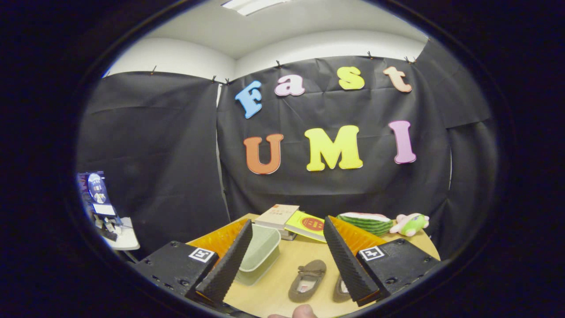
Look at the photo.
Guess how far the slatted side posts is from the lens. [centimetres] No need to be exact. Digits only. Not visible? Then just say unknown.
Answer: unknown
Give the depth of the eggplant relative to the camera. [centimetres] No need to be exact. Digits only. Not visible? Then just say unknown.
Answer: unknown
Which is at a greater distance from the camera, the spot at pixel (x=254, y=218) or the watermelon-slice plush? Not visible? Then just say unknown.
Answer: spot at pixel (x=254, y=218)
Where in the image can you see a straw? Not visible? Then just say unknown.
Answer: unknown
